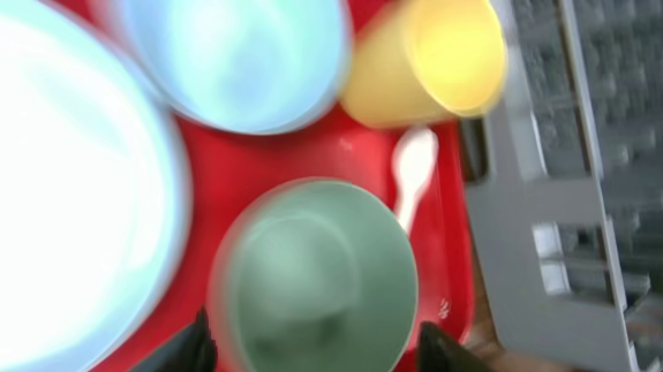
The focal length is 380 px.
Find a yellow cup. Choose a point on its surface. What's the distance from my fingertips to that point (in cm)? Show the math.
Where the fingertips would meet: at (311, 340), depth ≈ 9.5 cm
Yellow cup: at (446, 38), depth ≈ 22.6 cm
Ahead = object depth - fingertip depth = 22.6 - 9.5 = 13.1 cm
Right of the fingertips ≈ 8.1 cm
Down from the fingertips ≈ -13.7 cm
Distance = √(ahead² + right² + down²) = √(13.1² + 8.1² + (-13.7)²) = 20.6 cm
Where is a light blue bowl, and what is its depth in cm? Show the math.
Location: (243, 58)
Edges: (145, 67), (346, 67)
Apparent size = 346 - 145 = 201 px
Actual size ≈ 10.8 cm
Distance = focal length · actual size / apparent size = 380 · 10.8 / 201 = 20.4 cm
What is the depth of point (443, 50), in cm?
22.9
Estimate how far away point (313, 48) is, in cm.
21.6
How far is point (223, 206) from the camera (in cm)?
21.9
